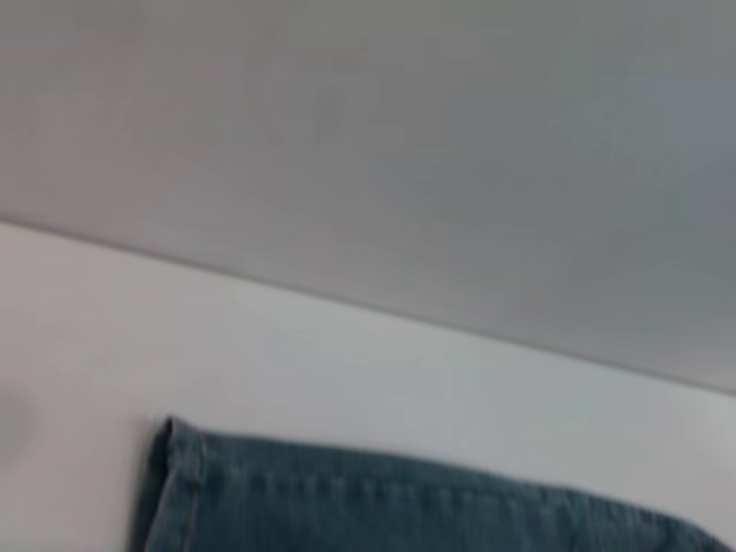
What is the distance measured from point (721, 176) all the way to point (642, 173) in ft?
0.16

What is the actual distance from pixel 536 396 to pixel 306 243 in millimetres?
213

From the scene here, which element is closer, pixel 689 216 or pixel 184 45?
pixel 184 45

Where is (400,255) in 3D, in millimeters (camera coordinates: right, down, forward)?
(22, -13, 386)

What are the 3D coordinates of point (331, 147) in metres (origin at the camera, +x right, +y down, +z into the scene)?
(-0.013, -0.058, 0.309)

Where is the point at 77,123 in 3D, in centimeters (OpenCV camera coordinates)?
(-11.3, -6.2, 28.4)

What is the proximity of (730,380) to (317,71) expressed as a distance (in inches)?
19.62

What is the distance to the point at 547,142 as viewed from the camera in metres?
0.32

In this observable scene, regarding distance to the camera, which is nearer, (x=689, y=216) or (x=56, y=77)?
(x=56, y=77)

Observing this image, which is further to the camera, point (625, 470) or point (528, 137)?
point (625, 470)

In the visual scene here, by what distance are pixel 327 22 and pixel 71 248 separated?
0.17m

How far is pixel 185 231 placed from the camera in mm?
349

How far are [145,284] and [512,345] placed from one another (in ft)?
0.87

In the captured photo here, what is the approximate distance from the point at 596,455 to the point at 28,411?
360 mm

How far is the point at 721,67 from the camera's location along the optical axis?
300mm

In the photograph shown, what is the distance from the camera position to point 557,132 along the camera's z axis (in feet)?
1.05

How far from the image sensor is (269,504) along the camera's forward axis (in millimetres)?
324

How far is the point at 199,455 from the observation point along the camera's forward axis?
0.32m

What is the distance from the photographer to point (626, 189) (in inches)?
14.29

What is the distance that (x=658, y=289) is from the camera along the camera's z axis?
457 millimetres

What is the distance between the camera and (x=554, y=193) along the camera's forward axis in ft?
1.17
